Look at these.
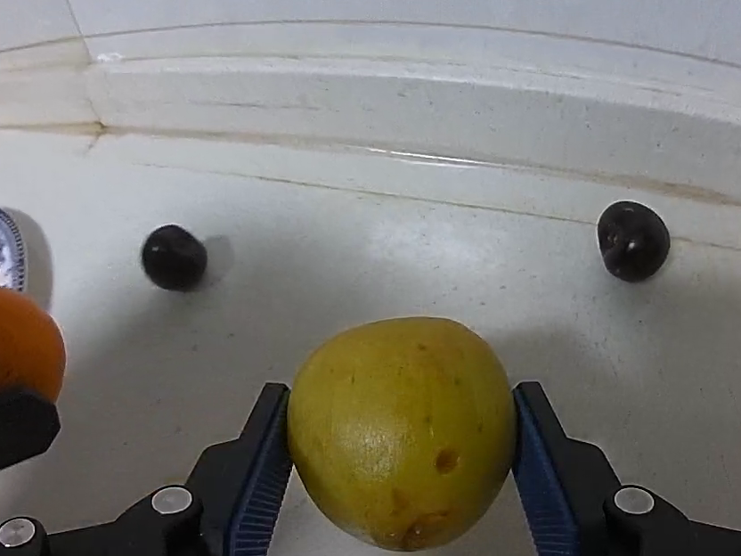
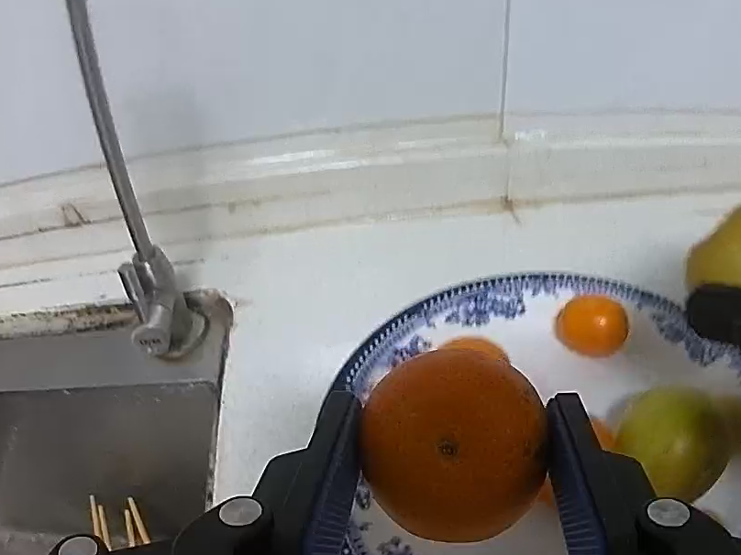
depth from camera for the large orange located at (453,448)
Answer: 9.9 cm
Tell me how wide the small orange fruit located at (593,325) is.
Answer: 3.7 cm
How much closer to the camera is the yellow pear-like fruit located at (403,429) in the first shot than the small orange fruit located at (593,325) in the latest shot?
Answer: 17.4 cm
